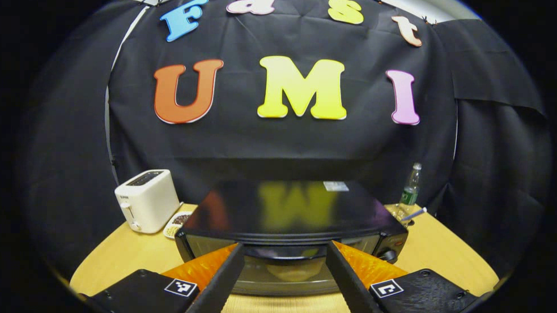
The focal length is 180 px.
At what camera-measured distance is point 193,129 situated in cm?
62.5

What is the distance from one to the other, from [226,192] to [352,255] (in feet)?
0.860

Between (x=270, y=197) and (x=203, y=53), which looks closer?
(x=270, y=197)

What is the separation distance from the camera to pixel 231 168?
0.653m

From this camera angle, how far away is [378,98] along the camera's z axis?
628mm

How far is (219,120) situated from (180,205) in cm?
38.7

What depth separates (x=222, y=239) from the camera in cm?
18.4

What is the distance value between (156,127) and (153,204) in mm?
369

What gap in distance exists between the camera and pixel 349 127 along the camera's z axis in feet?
2.123

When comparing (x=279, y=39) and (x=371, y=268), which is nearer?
(x=371, y=268)

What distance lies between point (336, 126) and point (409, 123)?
352mm

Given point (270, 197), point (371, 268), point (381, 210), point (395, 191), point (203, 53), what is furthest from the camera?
point (395, 191)

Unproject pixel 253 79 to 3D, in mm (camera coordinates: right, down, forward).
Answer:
(-99, -328, 619)

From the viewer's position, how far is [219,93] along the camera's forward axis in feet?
2.024

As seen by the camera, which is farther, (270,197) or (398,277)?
(270,197)

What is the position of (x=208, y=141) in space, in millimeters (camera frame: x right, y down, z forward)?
(-260, -65, 636)

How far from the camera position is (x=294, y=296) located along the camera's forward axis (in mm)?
218

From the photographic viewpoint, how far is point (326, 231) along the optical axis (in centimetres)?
20.0

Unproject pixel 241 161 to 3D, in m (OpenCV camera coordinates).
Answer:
(-0.135, 0.020, 0.652)

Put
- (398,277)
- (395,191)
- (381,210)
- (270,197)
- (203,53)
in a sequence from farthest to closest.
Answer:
(395,191), (203,53), (270,197), (381,210), (398,277)

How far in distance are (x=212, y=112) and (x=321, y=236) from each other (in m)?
0.602

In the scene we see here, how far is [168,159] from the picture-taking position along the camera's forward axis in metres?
0.627

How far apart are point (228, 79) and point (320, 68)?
354 millimetres
